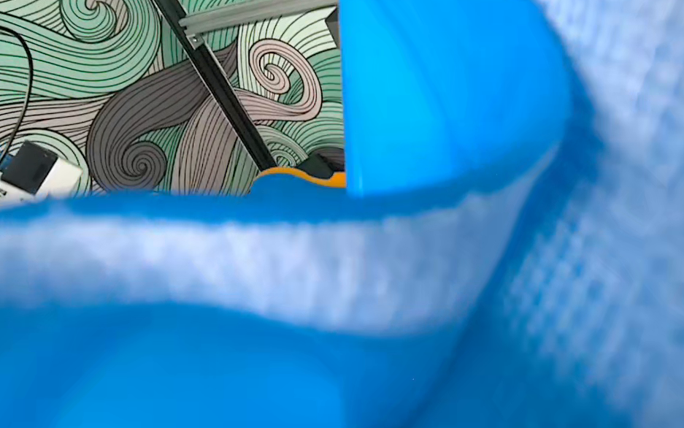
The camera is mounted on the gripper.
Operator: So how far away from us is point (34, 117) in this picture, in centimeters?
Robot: ~81.1cm
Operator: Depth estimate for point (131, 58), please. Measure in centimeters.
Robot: ~90.5cm
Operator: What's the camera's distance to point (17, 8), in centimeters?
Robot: ~76.0cm
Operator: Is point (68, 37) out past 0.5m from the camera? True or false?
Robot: true
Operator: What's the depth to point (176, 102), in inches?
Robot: ~38.9in
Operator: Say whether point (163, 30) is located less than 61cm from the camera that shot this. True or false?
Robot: false
